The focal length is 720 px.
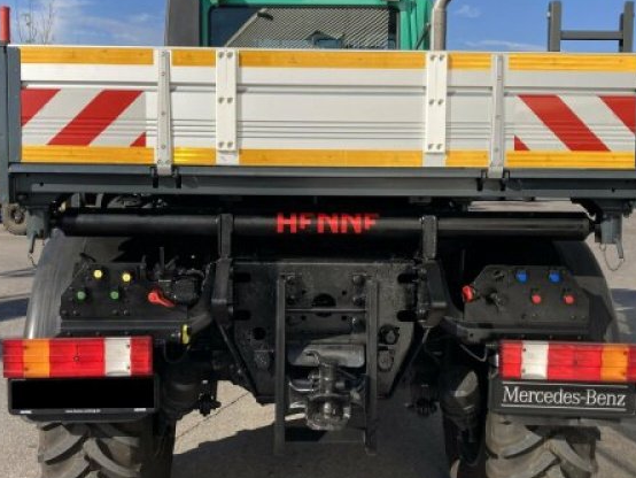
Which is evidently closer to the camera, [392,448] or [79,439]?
[79,439]

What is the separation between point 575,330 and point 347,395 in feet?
3.30

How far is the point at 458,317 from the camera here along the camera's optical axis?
3.13 meters

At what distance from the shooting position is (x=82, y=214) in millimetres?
3071

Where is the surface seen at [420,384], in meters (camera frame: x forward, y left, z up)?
(3.64, -0.52, -0.73)

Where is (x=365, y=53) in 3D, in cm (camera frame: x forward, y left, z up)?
(288, -19, 74)

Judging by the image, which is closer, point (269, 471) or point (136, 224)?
point (136, 224)

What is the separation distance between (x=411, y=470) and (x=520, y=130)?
88.3 inches

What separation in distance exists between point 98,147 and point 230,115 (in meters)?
0.55

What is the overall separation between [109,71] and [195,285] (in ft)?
3.16

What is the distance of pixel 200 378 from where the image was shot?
3409mm

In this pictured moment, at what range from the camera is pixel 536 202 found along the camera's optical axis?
3.73m

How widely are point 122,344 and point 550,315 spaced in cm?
180

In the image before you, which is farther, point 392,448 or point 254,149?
point 392,448

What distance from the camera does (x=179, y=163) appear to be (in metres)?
2.90

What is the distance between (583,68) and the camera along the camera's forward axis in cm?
291

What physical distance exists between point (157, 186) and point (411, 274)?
1171mm

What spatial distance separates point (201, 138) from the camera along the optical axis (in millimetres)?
2899

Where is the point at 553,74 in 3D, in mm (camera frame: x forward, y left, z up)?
(2912, -944, 660)

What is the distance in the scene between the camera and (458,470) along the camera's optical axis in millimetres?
3905

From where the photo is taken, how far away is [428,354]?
3.56 metres
